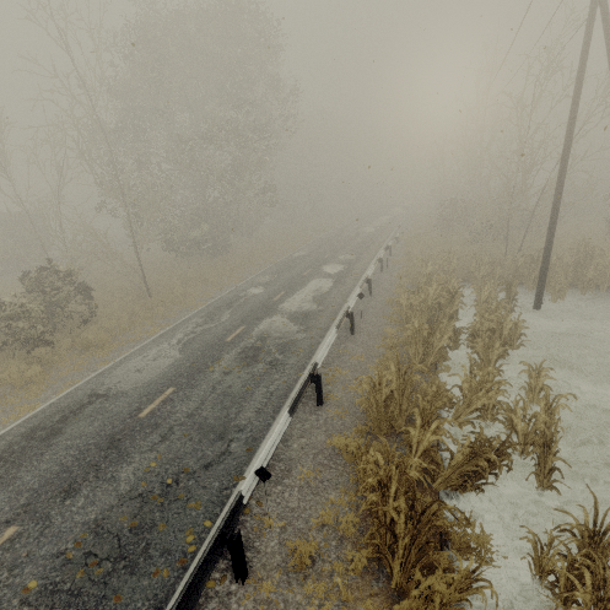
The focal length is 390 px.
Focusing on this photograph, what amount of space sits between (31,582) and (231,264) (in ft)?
78.9

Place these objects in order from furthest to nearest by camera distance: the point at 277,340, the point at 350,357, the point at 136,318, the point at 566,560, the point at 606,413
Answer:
the point at 136,318 → the point at 277,340 → the point at 350,357 → the point at 606,413 → the point at 566,560

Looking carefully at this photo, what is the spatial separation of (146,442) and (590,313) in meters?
16.8

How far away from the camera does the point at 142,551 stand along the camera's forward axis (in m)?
6.23

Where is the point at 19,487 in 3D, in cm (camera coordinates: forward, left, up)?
(778, 595, -381)

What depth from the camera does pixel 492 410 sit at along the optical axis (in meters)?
9.51

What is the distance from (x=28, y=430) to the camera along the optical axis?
995 cm

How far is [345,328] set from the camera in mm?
15632

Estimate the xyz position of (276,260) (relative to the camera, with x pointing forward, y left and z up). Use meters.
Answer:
(30.03, 2.22, 3.33)

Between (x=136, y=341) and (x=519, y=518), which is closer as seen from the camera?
(x=519, y=518)

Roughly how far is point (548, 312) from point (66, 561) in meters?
17.8

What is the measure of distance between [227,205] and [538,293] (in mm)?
23638

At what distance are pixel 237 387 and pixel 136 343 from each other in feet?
22.9

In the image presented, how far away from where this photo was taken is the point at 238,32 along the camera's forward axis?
89.7ft

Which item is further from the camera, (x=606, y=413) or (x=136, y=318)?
(x=136, y=318)

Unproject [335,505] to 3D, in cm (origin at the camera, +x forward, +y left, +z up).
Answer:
(720, -56, -372)

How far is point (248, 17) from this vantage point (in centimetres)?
2576

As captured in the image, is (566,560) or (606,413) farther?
(606,413)

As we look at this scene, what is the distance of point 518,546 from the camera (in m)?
6.82

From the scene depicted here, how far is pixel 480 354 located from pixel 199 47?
994 inches

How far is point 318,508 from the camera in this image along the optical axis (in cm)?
714

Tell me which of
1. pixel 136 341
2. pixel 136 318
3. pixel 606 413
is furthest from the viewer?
pixel 136 318
